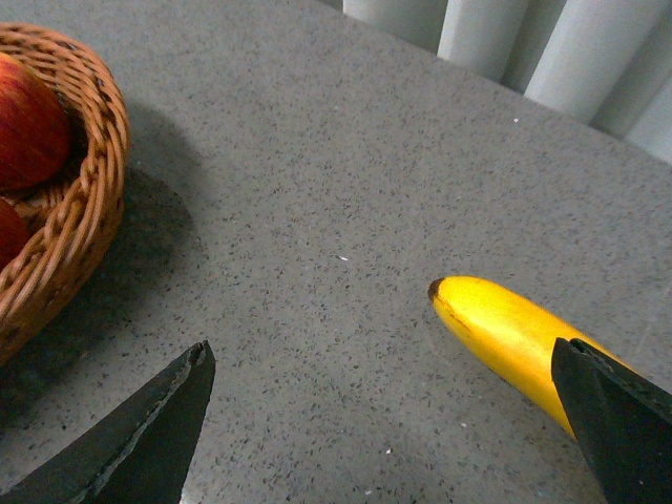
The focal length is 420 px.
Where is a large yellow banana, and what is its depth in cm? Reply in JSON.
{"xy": [505, 330], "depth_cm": 18.6}
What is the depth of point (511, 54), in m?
0.33
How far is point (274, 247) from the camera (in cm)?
25.4
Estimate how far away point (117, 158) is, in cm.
20.6
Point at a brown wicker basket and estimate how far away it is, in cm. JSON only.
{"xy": [70, 212], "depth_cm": 18.9}
